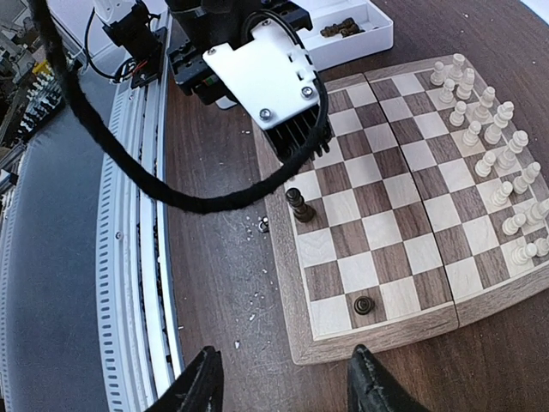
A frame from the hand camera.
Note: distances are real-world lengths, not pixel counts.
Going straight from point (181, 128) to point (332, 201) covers 257 millimeters.
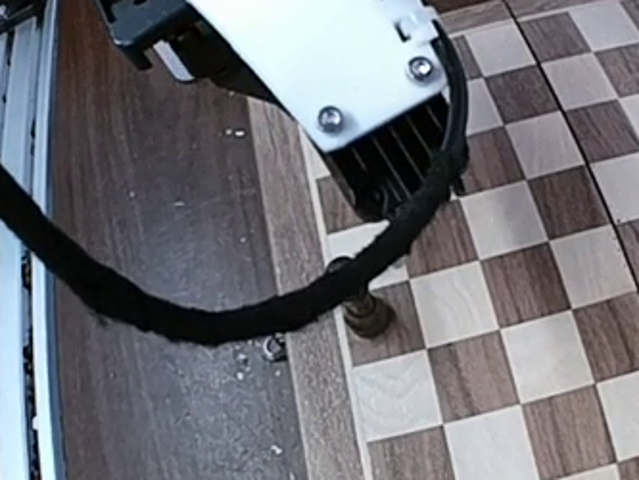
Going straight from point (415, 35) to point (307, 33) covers 27 millimeters.
